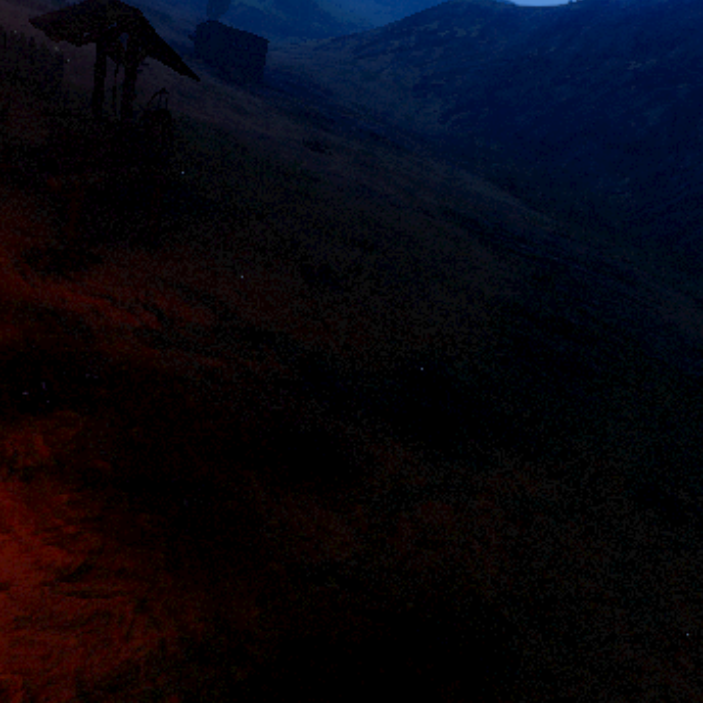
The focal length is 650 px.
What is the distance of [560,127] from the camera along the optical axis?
36668 millimetres

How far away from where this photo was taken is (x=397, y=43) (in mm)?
47277

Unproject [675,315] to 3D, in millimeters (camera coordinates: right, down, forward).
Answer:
(7235, -669, 14847)

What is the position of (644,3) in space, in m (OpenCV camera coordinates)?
(17.77, -20.37, 43.71)

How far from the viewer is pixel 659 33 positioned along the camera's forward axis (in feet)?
132

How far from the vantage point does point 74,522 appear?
3.75 meters

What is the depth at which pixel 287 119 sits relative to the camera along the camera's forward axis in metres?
24.9

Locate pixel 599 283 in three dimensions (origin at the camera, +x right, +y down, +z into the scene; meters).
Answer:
(5.64, -1.41, 15.24)

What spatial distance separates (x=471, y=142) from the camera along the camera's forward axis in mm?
37075

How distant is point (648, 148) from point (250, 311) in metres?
30.3

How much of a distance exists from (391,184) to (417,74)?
1084 inches

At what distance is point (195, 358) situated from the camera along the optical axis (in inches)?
240

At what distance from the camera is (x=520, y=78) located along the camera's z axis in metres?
41.0

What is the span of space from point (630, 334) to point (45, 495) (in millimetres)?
10915

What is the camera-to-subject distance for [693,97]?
33.6m

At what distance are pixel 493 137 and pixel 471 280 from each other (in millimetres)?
27796

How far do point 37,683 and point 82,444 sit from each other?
1.97 metres

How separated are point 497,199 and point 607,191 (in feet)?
31.7
